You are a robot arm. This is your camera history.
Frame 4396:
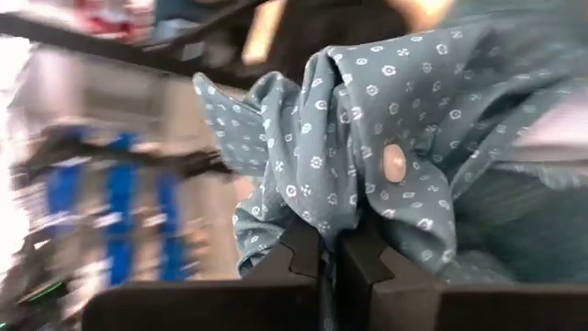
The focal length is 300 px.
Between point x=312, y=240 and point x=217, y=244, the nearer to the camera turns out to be point x=312, y=240.
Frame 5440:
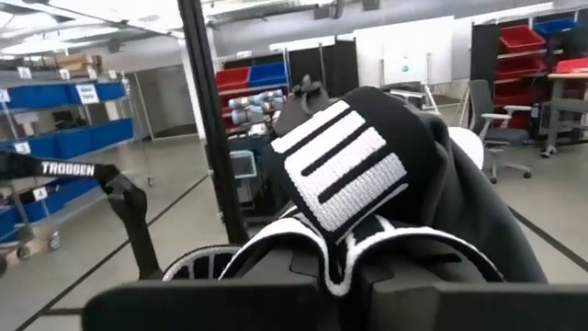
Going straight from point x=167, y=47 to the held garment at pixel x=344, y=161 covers 561.7 cm.
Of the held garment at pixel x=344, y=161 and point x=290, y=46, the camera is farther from point x=290, y=46.
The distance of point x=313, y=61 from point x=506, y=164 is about 269.8 cm.
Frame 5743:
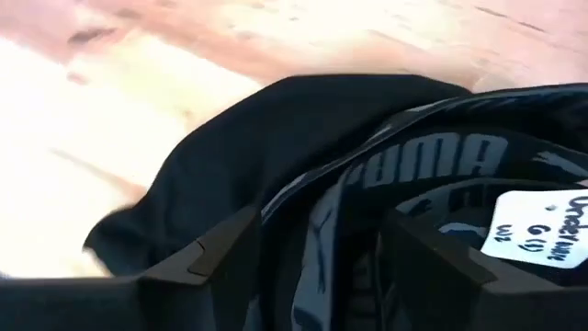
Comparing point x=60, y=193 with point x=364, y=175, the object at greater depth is point x=60, y=193.
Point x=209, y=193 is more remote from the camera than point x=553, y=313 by 11.5 cm.
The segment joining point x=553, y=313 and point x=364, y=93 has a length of 10.0 cm.
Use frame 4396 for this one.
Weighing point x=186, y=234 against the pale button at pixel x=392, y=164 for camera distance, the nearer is the pale button at pixel x=392, y=164.
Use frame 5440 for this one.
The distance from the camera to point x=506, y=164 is 335.1 cm.
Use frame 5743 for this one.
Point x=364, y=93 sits 12.8 cm from the camera.
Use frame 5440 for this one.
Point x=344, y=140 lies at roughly 9.3 cm from the camera.
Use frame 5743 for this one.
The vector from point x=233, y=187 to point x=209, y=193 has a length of 1.5 cm.
